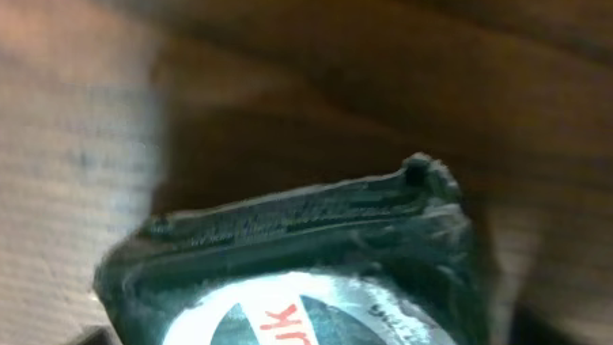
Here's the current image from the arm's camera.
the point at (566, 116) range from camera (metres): 0.077
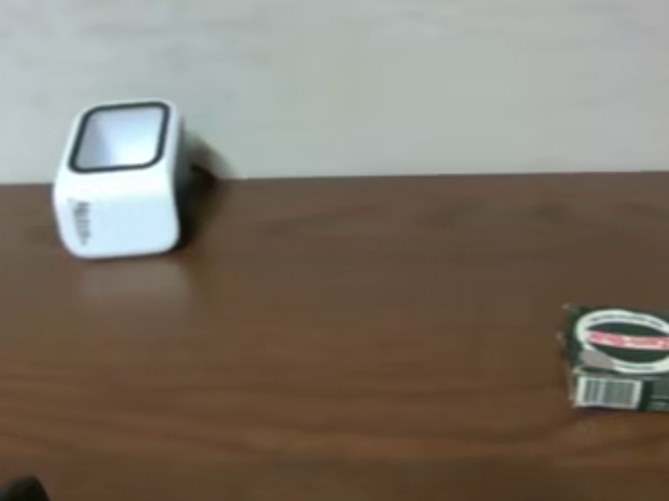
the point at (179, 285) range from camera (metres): 0.476
